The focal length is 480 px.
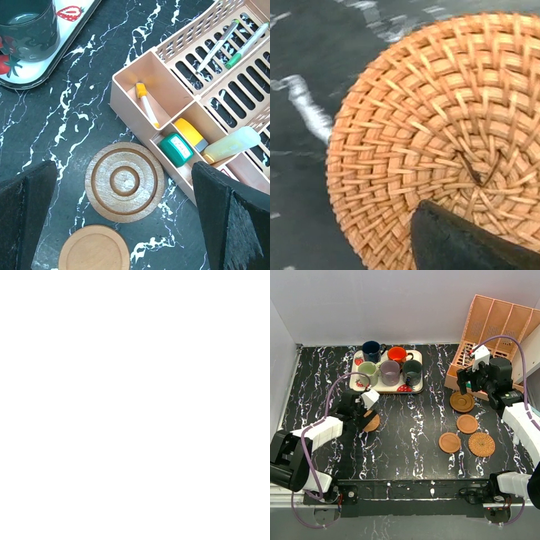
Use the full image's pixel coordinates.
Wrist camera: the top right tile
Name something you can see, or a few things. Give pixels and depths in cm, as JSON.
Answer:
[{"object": "wicker coaster", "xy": [507, 140], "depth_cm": 15.6}]

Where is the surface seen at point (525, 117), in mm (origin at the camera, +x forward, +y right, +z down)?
(154, 33, -5)

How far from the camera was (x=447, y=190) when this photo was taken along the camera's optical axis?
6.35 inches

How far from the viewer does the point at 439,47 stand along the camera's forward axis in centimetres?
15.6

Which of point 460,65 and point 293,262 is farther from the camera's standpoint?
point 293,262

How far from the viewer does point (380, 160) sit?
16.4cm

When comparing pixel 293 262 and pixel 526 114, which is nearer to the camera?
pixel 526 114

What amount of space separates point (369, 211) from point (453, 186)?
2.9 centimetres

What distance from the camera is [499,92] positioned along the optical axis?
0.508 feet

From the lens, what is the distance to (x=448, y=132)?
0.522ft

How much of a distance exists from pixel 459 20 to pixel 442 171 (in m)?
0.047

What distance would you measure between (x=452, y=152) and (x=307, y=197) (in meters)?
0.053

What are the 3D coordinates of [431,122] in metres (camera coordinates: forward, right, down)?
(0.159, 0.007, -0.004)

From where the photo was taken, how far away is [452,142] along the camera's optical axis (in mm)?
159

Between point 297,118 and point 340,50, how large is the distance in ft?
0.092

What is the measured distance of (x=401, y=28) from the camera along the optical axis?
6.17 inches

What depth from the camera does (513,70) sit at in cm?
15.4
